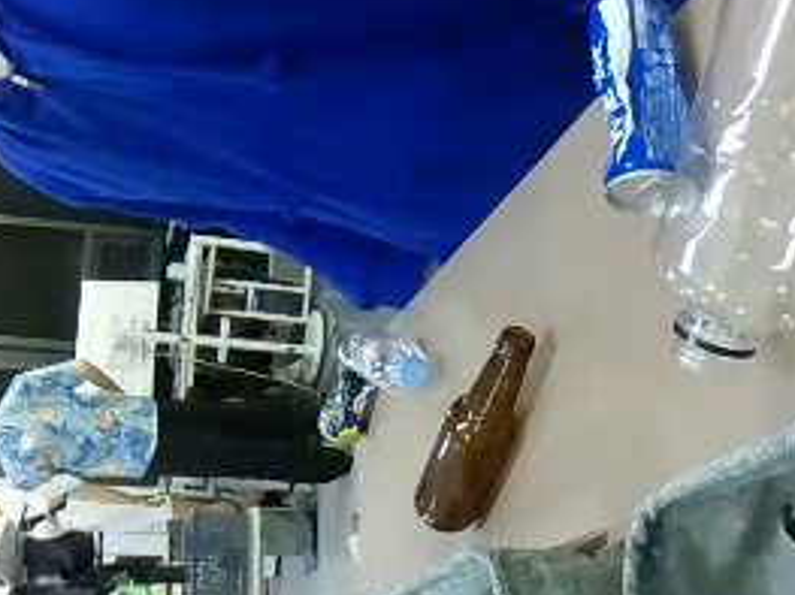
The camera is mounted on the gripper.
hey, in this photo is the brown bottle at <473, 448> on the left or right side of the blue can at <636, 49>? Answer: left
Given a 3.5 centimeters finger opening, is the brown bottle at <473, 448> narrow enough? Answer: no
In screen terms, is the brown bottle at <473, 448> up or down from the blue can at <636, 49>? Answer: down
